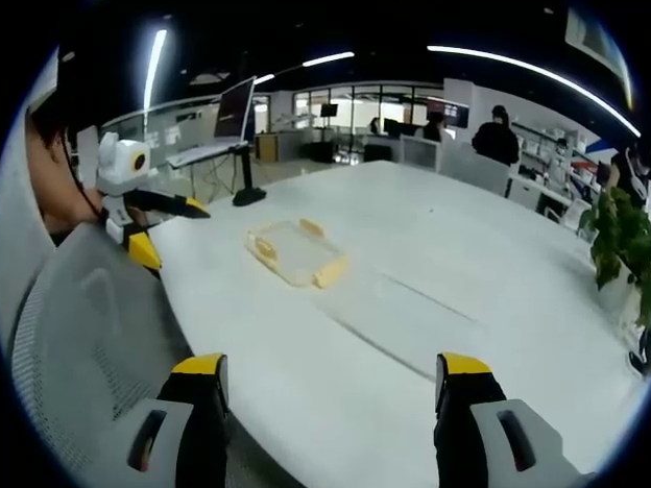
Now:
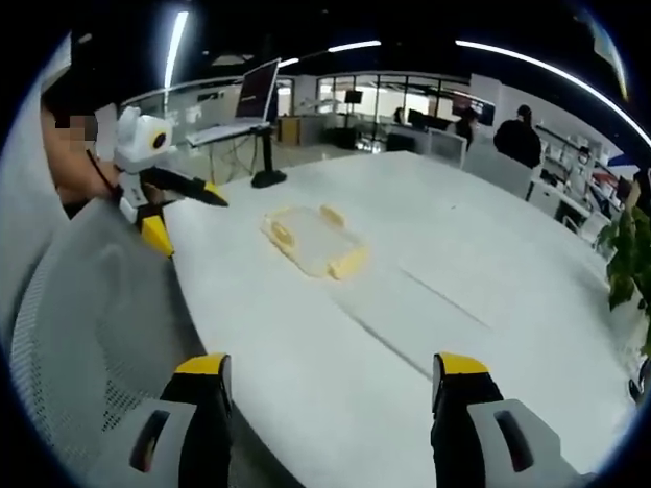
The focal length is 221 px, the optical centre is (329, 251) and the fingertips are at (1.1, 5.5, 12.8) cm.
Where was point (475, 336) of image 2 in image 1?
[462, 332]
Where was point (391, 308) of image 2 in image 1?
[377, 311]
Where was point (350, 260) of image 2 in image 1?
[332, 269]
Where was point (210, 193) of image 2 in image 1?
[192, 207]
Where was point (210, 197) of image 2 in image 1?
[192, 211]
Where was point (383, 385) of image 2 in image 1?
[377, 386]
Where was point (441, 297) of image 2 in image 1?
[425, 298]
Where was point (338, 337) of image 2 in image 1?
[327, 342]
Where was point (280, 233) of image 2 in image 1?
[264, 248]
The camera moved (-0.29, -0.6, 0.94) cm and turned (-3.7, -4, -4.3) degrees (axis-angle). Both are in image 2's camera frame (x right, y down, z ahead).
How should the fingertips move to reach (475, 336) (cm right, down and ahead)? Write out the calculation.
Match in image 1: (462, 332)
Lens distortion: too large to triangulate
Depth ≈ 20.9 cm
Right of the camera ≈ 17.4 cm
Down from the camera ≈ 10.2 cm
Offset = (right, down, depth) - fingertips = (17.4, 10.2, 20.9) - (1.1, 5.5, 12.8) = (16.3, 4.7, 8.1) cm
If I closed now, would that point be between the fingertips? no
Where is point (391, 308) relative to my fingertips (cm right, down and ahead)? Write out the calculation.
Match in image 1: (377, 311)
Lens distortion: small
Corrected for the turn = (377, 311) rotated by (3.7, 4, 4.3) degrees = (388, 301)
Parallax in y = 301 - 308 = -7 px, too small to triangulate
Depth ≈ 24.8 cm
Right of the camera ≈ 7.3 cm
Down from the camera ≈ 6.7 cm
Offset = (right, down, depth) - fingertips = (7.3, 6.7, 24.8) - (1.1, 5.5, 12.8) = (6.2, 1.2, 12.0) cm
If I closed now, would that point be between the fingertips? no
